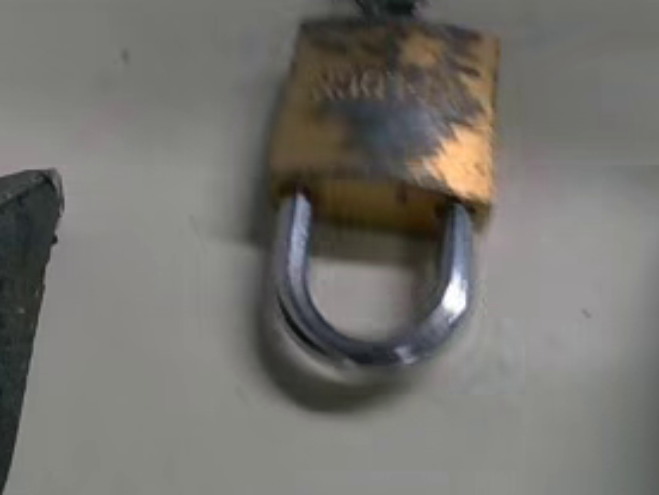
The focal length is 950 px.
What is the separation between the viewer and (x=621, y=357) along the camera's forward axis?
0.312 ft

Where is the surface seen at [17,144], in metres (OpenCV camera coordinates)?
(-0.036, -0.012, 0.107)

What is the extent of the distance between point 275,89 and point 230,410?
0.039 m

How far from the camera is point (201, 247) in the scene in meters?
0.101

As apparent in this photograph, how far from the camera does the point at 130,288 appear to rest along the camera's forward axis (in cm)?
9.8

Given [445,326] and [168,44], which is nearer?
[445,326]

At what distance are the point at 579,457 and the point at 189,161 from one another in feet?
0.166

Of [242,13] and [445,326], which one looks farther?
[242,13]

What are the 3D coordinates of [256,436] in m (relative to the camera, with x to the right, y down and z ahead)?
(-0.007, 0.017, 0.091)

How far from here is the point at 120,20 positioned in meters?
0.116

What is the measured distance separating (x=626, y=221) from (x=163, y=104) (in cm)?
5.4

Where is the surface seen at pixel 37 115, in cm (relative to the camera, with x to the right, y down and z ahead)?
(-3.4, -1.5, 10.9)

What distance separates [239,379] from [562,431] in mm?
31

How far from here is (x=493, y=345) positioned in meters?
0.095

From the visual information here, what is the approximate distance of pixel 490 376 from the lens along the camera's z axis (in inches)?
3.70

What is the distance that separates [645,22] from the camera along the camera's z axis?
0.381ft

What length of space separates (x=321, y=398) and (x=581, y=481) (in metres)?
0.025

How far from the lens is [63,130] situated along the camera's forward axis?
0.354 ft

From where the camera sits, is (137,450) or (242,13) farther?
(242,13)

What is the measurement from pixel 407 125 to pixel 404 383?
26 millimetres

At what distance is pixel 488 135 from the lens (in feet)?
0.326
